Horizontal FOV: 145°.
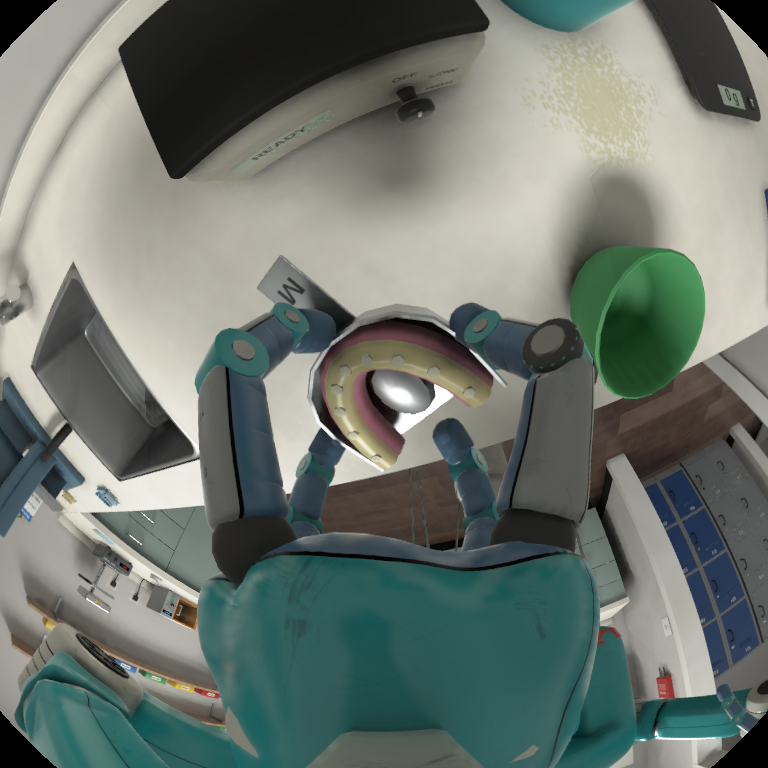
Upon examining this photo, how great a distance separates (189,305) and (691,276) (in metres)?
0.451

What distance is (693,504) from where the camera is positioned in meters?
1.347

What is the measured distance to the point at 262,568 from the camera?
3.1 centimetres

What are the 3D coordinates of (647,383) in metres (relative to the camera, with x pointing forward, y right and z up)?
(0.192, 0.226, 0.000)

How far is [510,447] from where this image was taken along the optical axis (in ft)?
5.224

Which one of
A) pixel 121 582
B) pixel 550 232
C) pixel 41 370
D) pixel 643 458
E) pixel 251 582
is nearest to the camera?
pixel 251 582

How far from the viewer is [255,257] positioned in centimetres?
23.5

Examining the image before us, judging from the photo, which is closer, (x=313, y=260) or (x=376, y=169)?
(x=376, y=169)

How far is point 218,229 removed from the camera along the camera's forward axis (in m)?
0.219

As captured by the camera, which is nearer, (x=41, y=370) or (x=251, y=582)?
(x=251, y=582)

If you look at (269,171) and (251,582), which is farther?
(269,171)

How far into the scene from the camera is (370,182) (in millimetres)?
198

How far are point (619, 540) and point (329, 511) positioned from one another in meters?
2.179

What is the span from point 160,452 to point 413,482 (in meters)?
1.535

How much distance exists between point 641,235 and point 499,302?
168 mm

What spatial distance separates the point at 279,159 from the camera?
18.7 centimetres

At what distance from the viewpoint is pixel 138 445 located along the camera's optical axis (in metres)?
0.576

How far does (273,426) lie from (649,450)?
2.458 m

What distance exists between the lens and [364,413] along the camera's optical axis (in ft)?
0.403

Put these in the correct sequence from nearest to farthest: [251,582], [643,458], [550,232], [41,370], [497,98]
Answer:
[251,582] → [497,98] → [550,232] → [41,370] → [643,458]

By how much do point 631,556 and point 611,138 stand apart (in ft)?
7.571

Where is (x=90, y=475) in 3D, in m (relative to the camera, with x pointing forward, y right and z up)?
(0.527, -0.803, -0.250)

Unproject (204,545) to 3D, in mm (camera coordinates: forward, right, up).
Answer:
(1443, -1092, -982)
